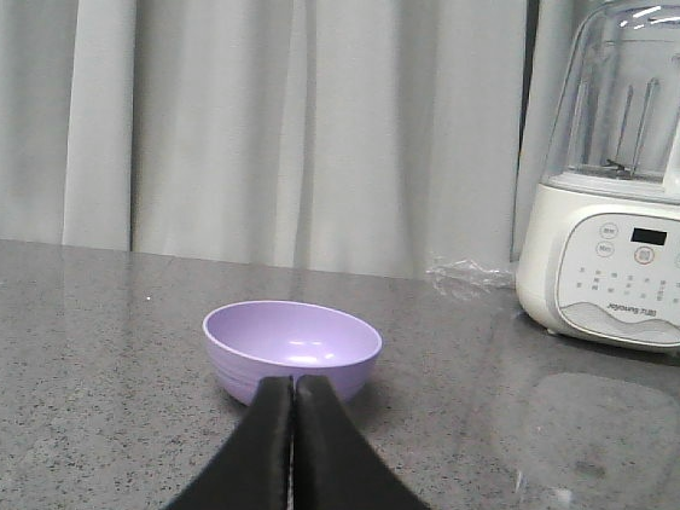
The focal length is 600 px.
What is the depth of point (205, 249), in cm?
87.4
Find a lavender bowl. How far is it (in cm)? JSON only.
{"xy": [257, 338], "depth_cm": 49.3}
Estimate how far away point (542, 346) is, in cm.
65.1
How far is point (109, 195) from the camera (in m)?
0.839
